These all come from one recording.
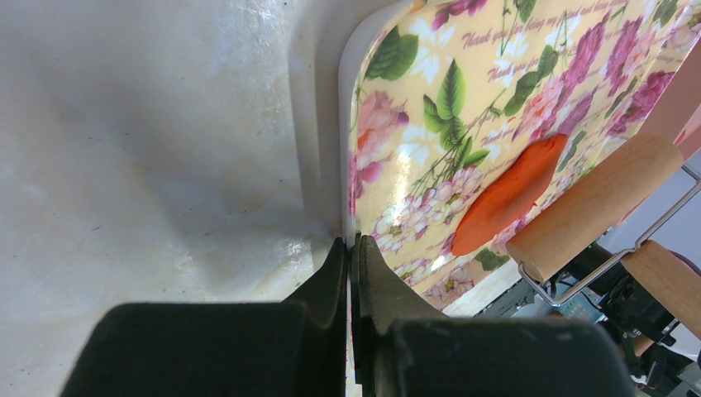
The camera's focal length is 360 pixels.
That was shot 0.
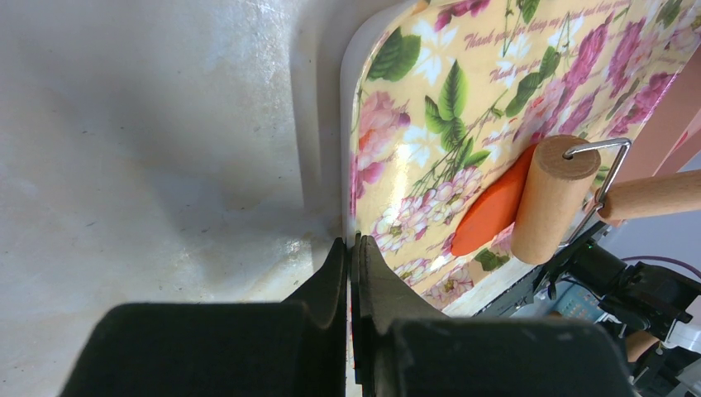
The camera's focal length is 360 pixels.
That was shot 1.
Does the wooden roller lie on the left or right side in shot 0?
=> Right
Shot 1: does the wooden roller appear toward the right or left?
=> Right
